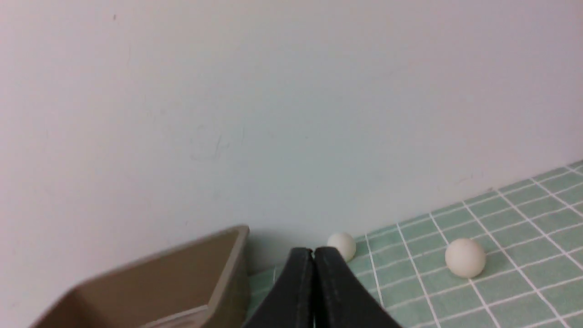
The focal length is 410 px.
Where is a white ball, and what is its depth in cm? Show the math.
Location: (464, 252)
Opposite edges: (456, 275), (474, 241)
Size in pixels = sqrt((474 - 456)^2 + (275 - 241)^2) = 38 px
Physical size ≈ 4.1 cm
Distance = focal length * physical size / size in pixels = 410 * 4.1 / 38 = 44.2 cm
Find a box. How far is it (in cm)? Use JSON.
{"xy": [181, 289], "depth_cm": 61.2}
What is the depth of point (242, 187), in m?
0.59
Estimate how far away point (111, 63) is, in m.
0.53
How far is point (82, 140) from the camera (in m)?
0.57
